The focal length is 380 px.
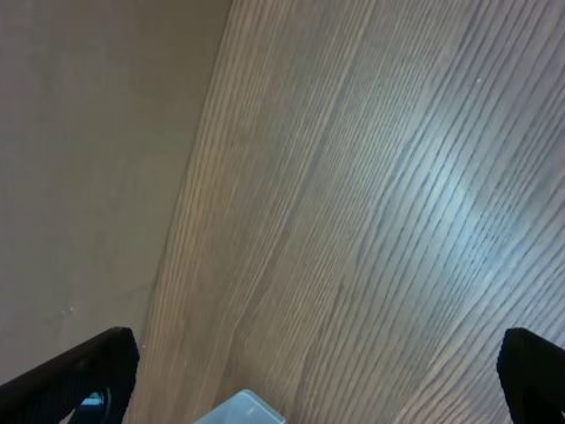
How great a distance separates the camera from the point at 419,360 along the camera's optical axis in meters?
0.383

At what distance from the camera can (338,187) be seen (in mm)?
404

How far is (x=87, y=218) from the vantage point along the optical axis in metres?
0.431

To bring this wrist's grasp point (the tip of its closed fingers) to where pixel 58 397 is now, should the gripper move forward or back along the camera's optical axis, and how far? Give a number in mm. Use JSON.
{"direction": "back", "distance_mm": 23}

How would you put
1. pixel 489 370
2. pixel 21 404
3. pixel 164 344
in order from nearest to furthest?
1. pixel 21 404
2. pixel 489 370
3. pixel 164 344

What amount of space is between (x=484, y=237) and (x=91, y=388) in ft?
1.100

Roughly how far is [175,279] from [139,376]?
0.214 meters

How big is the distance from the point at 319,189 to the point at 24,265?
1.011 feet

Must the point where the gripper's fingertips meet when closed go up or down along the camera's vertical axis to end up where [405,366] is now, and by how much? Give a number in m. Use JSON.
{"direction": "down", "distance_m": 0.129}

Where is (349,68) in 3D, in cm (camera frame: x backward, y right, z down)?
(-37.8, 6.7, -14.4)

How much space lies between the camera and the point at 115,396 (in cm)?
9.0

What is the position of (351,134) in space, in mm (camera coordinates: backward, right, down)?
(-388, 71, -79)

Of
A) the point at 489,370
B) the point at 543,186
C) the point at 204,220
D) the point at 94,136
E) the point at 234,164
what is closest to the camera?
the point at 543,186

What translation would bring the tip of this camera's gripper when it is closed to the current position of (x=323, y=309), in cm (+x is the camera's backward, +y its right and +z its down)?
(-34.3, 4.0, 7.7)

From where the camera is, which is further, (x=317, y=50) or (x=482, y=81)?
(x=317, y=50)

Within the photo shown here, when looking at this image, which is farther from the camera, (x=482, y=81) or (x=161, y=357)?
(x=161, y=357)

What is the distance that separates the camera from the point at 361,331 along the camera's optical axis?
0.415 m

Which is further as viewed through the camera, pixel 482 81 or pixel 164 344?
pixel 164 344

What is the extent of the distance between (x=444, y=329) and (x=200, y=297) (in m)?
0.326

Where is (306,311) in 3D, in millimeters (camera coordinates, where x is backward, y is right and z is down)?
(-450, 29, 117)

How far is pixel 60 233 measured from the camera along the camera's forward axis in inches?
16.30

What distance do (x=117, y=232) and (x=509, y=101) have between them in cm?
44.1

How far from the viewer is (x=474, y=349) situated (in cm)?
35.1

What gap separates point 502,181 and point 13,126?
1.360 ft

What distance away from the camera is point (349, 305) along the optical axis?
1.372ft

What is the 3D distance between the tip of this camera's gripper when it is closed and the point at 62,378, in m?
0.052

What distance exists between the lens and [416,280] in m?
0.373
